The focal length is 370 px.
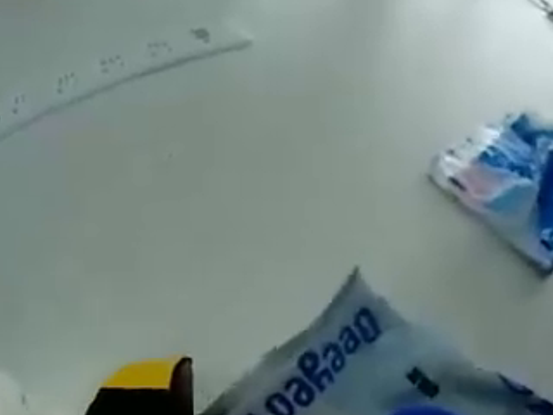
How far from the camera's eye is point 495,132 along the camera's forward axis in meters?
0.250

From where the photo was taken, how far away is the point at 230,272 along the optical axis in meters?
0.173

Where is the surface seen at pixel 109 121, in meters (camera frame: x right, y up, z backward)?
(-0.118, 0.057, -0.231)

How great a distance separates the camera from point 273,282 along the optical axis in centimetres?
17.1

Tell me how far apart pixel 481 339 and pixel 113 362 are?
6.92 inches

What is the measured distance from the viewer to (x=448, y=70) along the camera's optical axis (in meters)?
0.315

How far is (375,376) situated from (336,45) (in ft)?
0.931

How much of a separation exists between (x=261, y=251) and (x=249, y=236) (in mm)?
11

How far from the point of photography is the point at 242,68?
277 millimetres

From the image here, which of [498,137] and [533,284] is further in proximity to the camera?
[498,137]

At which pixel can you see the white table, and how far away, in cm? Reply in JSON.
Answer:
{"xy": [298, 123], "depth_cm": 24.0}

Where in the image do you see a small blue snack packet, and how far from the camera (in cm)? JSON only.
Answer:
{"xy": [522, 184], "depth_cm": 17.4}

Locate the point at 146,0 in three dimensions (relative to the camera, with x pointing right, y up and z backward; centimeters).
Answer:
(-16.4, 22.9, -35.5)

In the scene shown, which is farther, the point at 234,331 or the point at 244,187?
the point at 244,187

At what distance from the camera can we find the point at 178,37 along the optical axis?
303mm

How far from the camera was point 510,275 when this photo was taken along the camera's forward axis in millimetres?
177

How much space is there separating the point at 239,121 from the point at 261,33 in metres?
0.130

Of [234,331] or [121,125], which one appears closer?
[234,331]

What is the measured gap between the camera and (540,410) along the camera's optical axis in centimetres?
12.2

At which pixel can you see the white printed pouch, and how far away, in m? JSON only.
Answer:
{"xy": [315, 383], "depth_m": 0.126}
